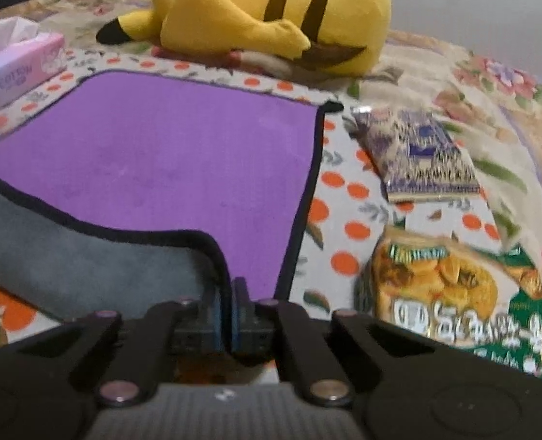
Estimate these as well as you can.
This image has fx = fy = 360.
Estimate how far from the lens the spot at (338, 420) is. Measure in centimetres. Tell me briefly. The z-distance from the camera to the spot at (338, 420) is 5.1 centimetres.
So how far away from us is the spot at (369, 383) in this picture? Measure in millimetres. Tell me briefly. The spot at (369, 383) sits 67 millimetres from the camera.
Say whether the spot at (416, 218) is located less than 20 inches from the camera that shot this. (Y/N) Y.
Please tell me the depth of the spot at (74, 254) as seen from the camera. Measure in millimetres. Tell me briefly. From where the picture was taken, the spot at (74, 254) is about 175 millimetres away.
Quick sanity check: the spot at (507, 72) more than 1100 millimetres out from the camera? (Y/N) N.
